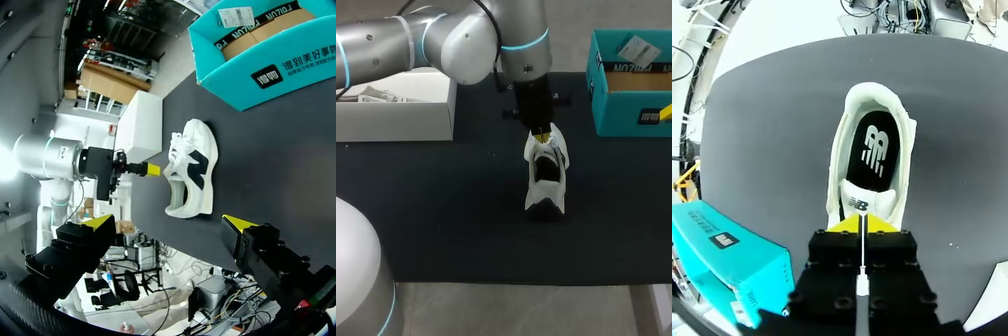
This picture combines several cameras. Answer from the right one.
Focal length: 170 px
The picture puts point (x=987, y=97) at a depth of 18 centimeters.
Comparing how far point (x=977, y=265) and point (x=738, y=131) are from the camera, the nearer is point (x=977, y=265).
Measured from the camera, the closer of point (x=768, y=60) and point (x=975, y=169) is point (x=975, y=169).
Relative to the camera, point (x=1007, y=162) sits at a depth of 17 centimeters.
